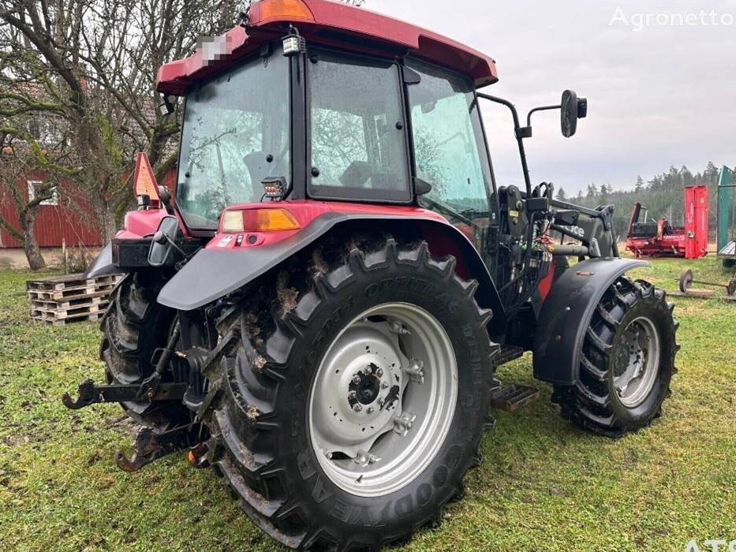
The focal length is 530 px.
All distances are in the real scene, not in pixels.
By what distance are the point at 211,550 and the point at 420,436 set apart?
109cm

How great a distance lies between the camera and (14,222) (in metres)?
17.1

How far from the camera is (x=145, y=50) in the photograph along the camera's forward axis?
988cm

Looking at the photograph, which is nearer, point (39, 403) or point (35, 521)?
point (35, 521)

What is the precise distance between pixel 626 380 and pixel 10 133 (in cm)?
1262

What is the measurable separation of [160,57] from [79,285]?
462cm

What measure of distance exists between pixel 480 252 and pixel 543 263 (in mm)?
673

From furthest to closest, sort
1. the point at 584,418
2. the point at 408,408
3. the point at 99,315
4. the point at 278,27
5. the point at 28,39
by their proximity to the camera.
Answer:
the point at 28,39
the point at 99,315
the point at 584,418
the point at 408,408
the point at 278,27

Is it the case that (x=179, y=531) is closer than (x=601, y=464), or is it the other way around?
(x=179, y=531)

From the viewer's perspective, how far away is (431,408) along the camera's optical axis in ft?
8.81

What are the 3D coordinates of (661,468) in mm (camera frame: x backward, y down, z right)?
(-3047, 1107, 1684)

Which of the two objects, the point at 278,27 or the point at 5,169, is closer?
the point at 278,27

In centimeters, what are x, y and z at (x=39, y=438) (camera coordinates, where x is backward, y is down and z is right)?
(-351, 108, -218)

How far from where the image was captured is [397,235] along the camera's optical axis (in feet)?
8.56

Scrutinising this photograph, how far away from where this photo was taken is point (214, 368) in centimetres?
217

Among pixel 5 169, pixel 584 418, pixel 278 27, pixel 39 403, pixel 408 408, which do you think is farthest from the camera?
pixel 5 169

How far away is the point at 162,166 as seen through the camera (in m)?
10.6

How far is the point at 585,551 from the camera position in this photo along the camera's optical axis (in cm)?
231

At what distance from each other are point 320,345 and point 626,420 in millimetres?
2404

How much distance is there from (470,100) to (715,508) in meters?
2.60

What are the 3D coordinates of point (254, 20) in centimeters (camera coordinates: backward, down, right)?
(-223, -106, -47)

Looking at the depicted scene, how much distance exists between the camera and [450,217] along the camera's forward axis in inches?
126

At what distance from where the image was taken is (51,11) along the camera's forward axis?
928cm
